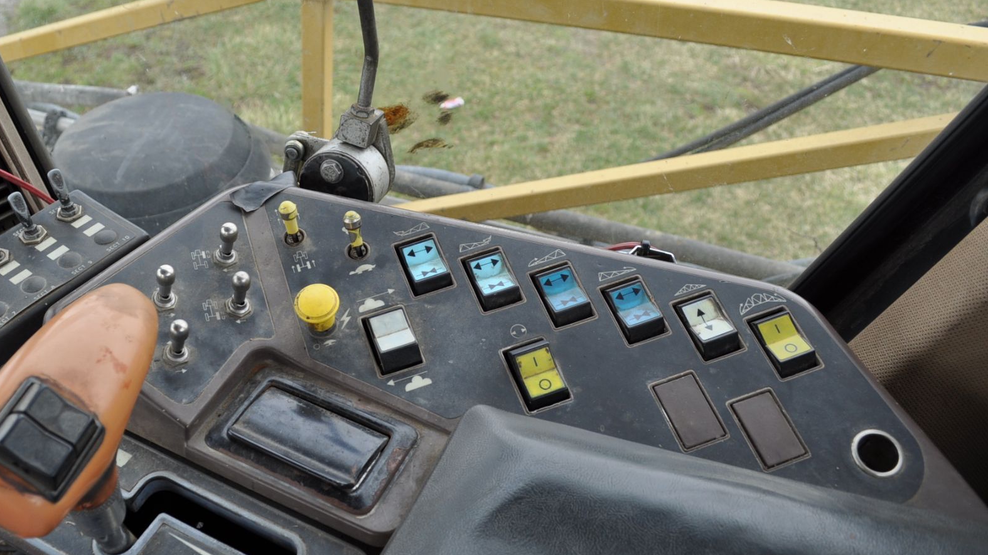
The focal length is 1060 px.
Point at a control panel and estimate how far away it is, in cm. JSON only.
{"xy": [470, 332], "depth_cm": 61.5}
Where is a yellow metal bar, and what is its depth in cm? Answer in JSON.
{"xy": [695, 171], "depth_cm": 112.7}
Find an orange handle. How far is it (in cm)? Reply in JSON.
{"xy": [83, 380], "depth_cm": 46.3}
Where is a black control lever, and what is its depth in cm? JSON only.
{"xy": [361, 120], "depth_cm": 71.0}
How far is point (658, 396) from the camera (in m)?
0.589
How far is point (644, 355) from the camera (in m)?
0.604
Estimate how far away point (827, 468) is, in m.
0.567
